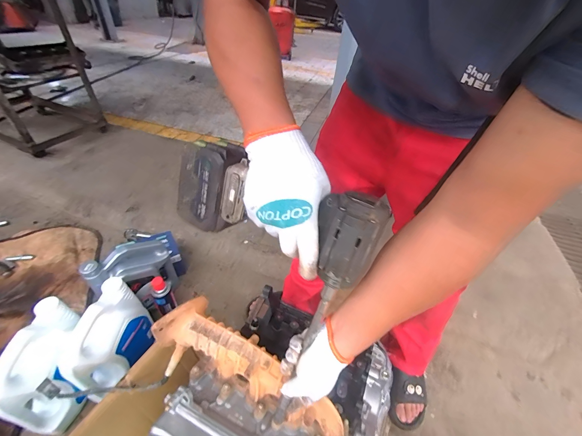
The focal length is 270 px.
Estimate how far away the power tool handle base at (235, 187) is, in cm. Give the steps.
Edges: (236, 163), (232, 224)
Physical span ≈ 8.2 cm
Span in pixels = √((236 − 232)² + (224 − 163)²) = 61 px
Depth = focal length × physical span / span in pixels = 270 × 8.2 / 61 = 36.3 cm
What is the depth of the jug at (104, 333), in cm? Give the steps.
Edges: (121, 278), (55, 379)
Physical span ≈ 32.8 cm
Span in pixels = √((121 − 55)² + (379 − 278)²) = 121 px
Depth = focal length × physical span / span in pixels = 270 × 32.8 / 121 = 73.2 cm
